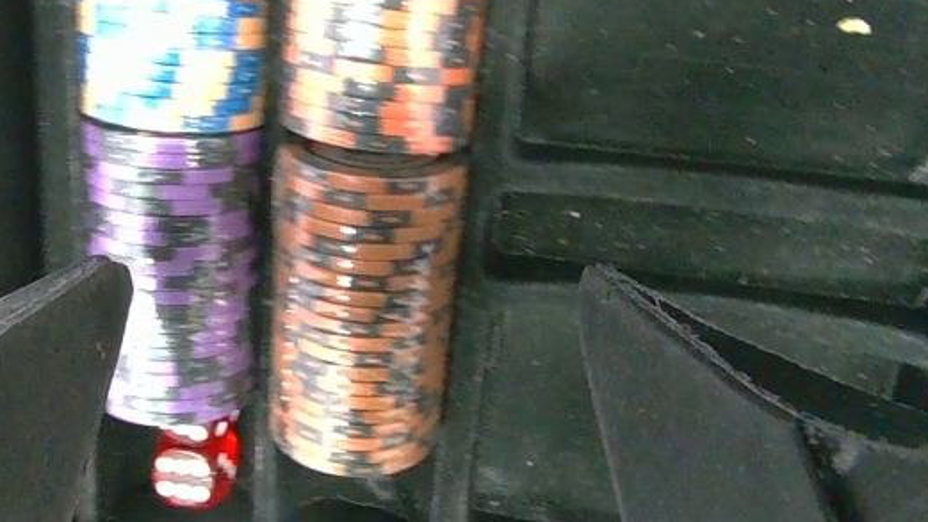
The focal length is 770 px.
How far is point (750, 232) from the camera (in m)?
0.173
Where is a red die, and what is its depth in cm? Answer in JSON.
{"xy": [195, 464], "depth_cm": 20.0}
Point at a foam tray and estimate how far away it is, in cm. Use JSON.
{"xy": [765, 4], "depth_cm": 16.0}
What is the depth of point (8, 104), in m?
0.161
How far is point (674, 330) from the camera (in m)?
0.105
